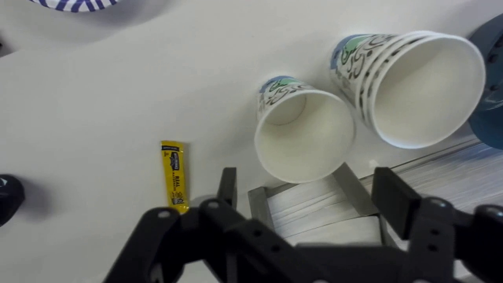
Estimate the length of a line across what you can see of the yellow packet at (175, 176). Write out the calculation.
Actual size ≈ 2.7 cm
Edges: (165, 177), (186, 175)
Size in the image = √((186 - 165)² + (177 - 175)²) = 21 px
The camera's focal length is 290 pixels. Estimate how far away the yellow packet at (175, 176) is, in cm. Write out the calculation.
Depth = focal length × actual size / size in the image = 290 × 2.7 / 21 = 37.3 cm
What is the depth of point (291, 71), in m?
0.33
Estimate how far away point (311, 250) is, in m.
0.10
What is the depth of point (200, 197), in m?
0.39
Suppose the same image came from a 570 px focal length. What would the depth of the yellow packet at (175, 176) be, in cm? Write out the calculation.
Depth = focal length × actual size / size in the image = 570 × 2.7 / 21 = 73.3 cm
